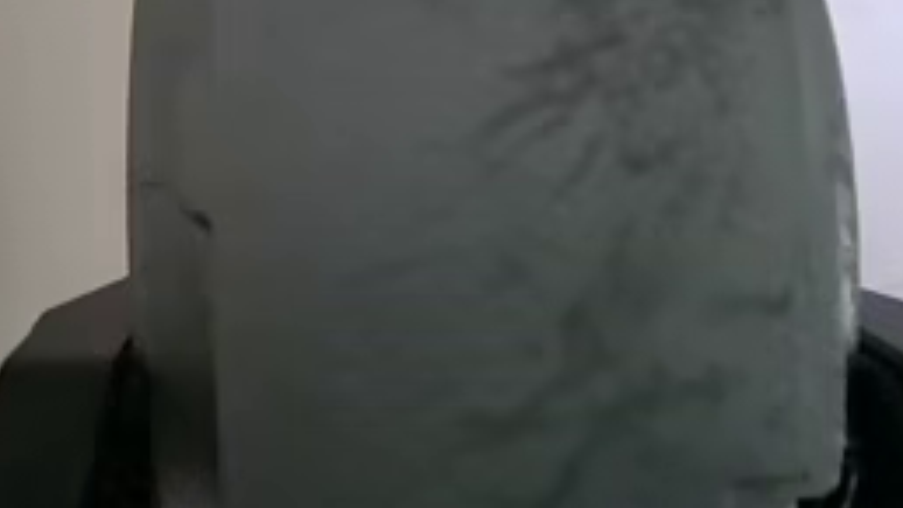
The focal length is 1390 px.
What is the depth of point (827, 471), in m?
0.07
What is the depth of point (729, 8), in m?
0.07
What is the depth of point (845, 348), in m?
0.07
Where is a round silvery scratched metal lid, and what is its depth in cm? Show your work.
Position in the image: (533, 201)
Edges: (204, 273), (847, 250)
Apparent size = sqrt((847 - 204)^2 + (273 - 250)^2) = 643 px
Actual size: about 3.1 cm
Distance from the camera = focal length * actual size / apparent size = 1390 * 3.1 / 643 = 6.7 cm
